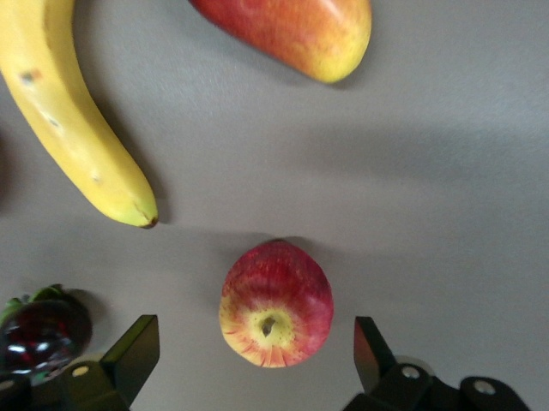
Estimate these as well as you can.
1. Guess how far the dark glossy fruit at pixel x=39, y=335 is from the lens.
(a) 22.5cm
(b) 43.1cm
a
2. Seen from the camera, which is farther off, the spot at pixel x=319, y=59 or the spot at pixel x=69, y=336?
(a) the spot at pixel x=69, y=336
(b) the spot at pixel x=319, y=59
a
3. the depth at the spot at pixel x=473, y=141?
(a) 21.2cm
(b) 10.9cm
a
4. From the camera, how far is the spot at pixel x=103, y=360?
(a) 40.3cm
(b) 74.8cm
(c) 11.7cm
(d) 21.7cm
c
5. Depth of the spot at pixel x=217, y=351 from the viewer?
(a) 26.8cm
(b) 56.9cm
a
